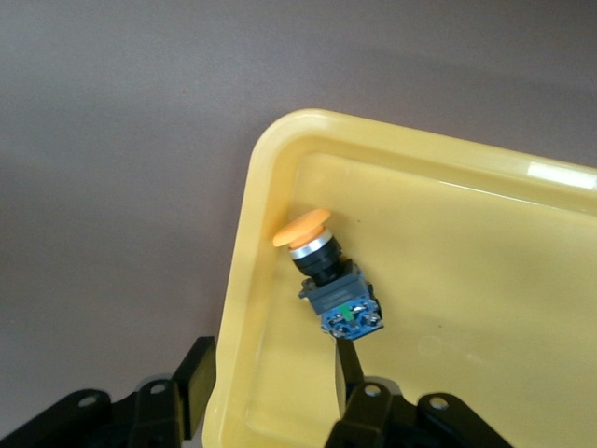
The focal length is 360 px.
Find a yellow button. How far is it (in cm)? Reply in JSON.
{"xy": [299, 232], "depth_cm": 20.0}
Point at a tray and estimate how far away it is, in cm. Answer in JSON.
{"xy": [471, 237], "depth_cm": 22.2}
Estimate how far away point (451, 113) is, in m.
0.21
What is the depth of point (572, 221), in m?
0.21
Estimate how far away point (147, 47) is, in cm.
22.8
